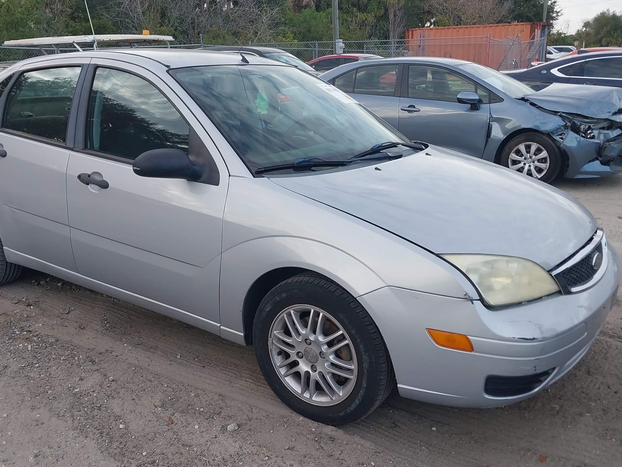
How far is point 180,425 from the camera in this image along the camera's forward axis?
123 inches

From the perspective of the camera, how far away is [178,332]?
4.12 meters

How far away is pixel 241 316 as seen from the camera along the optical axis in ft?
10.6

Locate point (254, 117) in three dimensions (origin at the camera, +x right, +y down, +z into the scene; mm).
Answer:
(-313, -639, 3540)

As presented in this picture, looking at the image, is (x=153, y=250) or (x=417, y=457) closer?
(x=417, y=457)

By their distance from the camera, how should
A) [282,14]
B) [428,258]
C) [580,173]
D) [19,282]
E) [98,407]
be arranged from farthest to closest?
[282,14]
[580,173]
[19,282]
[98,407]
[428,258]

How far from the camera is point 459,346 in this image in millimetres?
2675

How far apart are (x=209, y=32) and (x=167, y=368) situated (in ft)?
85.9

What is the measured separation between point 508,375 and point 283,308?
1019 mm

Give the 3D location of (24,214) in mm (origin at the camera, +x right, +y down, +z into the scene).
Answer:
(-1878, -121, 4150)

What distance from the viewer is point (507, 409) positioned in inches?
131

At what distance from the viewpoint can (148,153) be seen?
3.18 m

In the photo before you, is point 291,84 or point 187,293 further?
point 291,84

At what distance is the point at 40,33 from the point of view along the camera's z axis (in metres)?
21.0

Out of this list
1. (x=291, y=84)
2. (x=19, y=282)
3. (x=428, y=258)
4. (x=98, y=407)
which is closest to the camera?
(x=428, y=258)

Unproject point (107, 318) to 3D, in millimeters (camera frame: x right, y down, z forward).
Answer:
(-1379, 574, 4320)

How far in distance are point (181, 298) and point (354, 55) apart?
47.7 ft

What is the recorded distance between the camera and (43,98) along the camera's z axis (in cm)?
416

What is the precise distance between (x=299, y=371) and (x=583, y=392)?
1.51 metres

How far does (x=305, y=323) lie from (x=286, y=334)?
5.5 inches

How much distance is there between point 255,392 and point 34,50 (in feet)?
55.8

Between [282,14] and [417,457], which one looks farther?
[282,14]

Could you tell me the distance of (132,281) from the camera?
3.66 m
